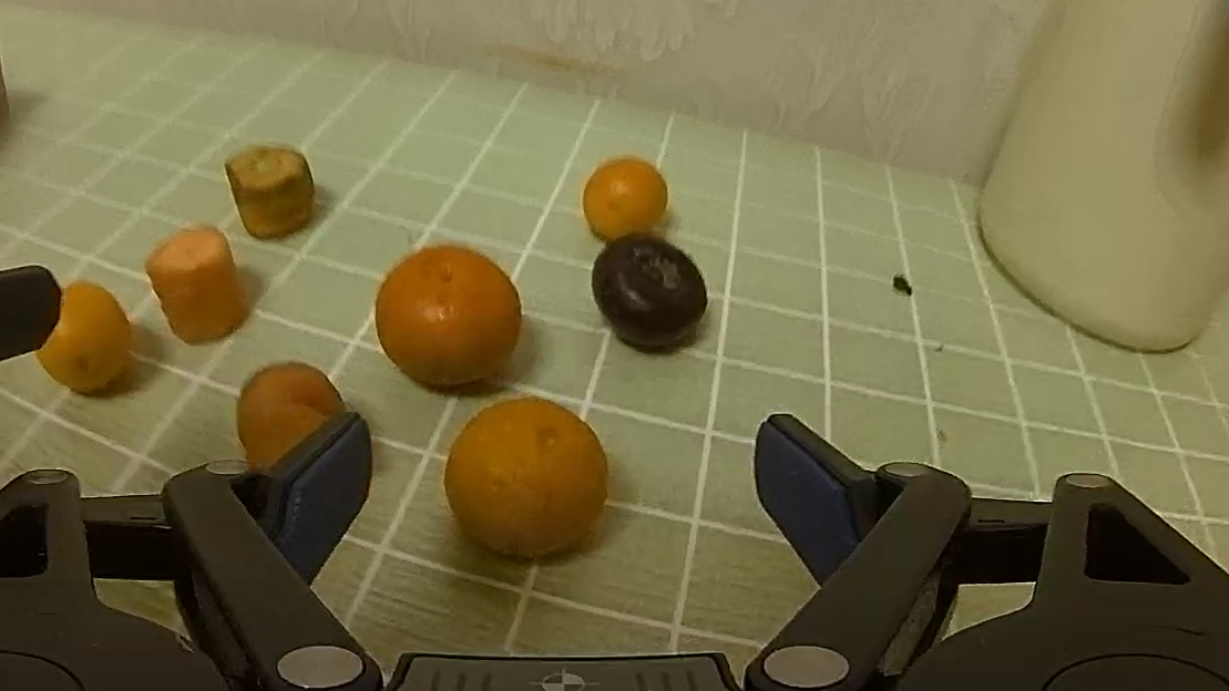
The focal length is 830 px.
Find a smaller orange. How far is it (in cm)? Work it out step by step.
Pixel: (628, 191)
Endpoints: (582, 206), (666, 188)
Apparent span = sqrt((666 - 582)**2 + (206 - 188)**2) = 86 px
Actual span ~ 3.3 cm
Depth = focal length * actual span / apparent span = 830 * 3.3 / 86 = 31.8 cm
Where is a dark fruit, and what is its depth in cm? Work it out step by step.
Pixel: (647, 286)
Endpoints: (619, 238), (682, 344)
Apparent span = sqrt((682 - 619)**2 + (344 - 238)**2) = 123 px
Actual span ~ 4.1 cm
Depth = focal length * actual span / apparent span = 830 * 4.1 / 123 = 27.7 cm
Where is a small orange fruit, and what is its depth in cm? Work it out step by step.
Pixel: (443, 311)
Endpoints: (396, 265), (500, 368)
Apparent span = sqrt((500 - 396)**2 + (368 - 265)**2) = 146 px
Actual span ~ 4.3 cm
Depth = focal length * actual span / apparent span = 830 * 4.3 / 146 = 24.4 cm
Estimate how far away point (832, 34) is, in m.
0.415
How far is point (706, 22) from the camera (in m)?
0.429
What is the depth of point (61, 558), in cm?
6.6
